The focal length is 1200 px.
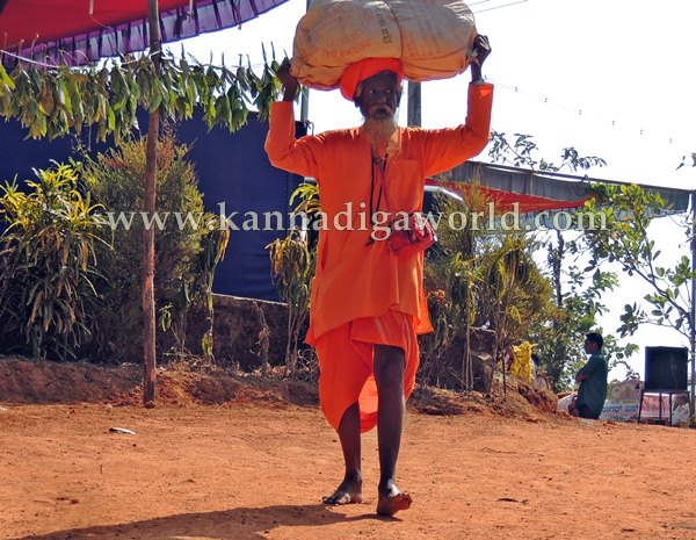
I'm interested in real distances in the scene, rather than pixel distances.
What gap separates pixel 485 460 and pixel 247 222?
222 inches

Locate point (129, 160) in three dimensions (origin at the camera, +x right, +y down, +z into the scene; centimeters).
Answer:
(-197, -98, 1086)

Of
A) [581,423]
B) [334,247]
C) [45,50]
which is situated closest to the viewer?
[334,247]

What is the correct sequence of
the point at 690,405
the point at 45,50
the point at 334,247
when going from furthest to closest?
the point at 690,405 → the point at 45,50 → the point at 334,247

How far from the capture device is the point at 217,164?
12.2 m

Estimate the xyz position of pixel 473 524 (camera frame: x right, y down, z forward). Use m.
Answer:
(0.52, 1.05, 4.98)

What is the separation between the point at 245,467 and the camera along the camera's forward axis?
6418 mm

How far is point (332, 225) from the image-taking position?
556cm

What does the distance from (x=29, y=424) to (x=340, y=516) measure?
350 centimetres

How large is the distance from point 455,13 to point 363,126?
703 millimetres

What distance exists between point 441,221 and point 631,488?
6292 millimetres

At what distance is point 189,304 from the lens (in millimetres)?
10656

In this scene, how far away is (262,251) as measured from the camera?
12.4 metres

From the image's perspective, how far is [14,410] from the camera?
8.68m

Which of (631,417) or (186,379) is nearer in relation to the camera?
(186,379)

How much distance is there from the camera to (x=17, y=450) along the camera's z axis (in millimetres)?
6500

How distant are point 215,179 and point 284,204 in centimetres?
78

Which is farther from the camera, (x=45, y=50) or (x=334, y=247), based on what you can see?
(x=45, y=50)

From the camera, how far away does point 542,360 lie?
63.8 feet

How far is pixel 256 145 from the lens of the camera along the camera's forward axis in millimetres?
12375

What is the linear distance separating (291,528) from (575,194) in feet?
41.4

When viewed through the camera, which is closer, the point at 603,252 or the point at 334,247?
the point at 334,247

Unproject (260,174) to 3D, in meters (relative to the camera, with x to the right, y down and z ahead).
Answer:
(-0.90, -0.98, 12.42)
